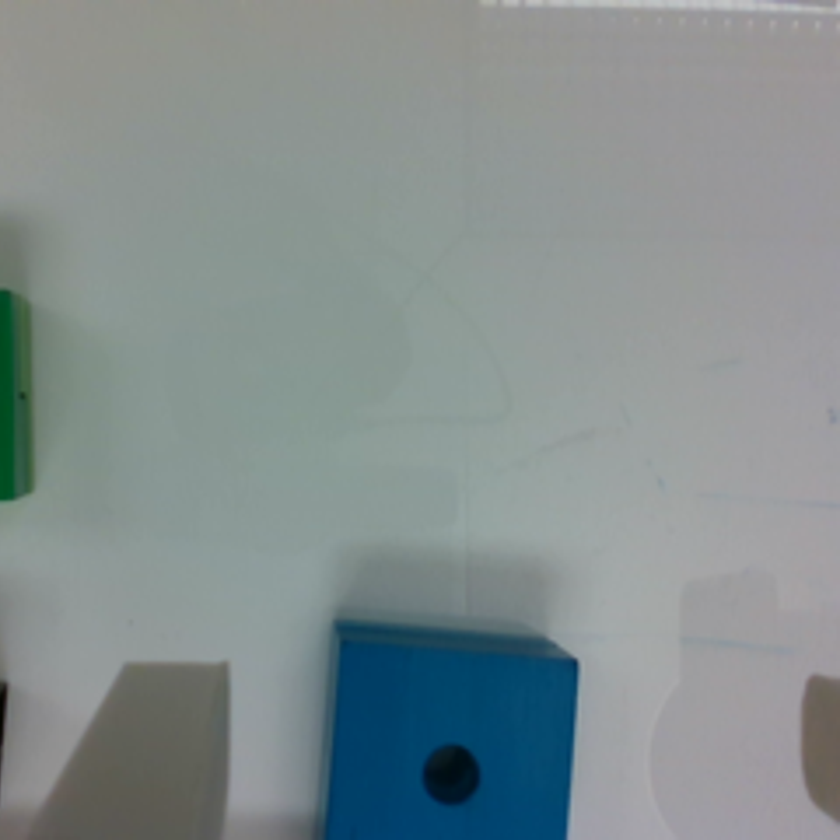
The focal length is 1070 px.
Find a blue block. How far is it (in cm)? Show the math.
Location: (453, 726)
Endpoints: (329, 729), (570, 747)
Apparent size = sqrt((570 - 329)^2 + (747 - 729)^2) = 242 px
True size ≈ 6.9 cm
Depth = focal length * true size / apparent size = 1070 * 6.9 / 242 = 30.5 cm
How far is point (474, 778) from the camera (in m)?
0.312
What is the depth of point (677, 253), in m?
0.341
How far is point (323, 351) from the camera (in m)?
0.336
